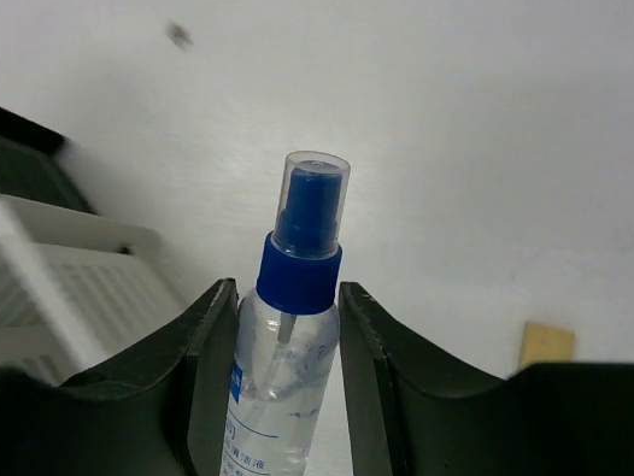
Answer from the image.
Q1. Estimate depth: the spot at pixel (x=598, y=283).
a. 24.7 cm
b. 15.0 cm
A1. a. 24.7 cm

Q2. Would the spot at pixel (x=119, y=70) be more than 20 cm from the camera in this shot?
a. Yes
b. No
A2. a. Yes

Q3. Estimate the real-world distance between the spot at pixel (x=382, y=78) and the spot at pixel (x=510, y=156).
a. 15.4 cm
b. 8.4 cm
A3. b. 8.4 cm

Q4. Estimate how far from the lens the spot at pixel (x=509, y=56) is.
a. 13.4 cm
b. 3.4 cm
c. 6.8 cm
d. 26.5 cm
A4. d. 26.5 cm

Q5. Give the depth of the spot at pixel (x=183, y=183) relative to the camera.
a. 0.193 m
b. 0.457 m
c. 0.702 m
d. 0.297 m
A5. d. 0.297 m

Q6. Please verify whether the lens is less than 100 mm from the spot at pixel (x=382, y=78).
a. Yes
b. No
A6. b. No

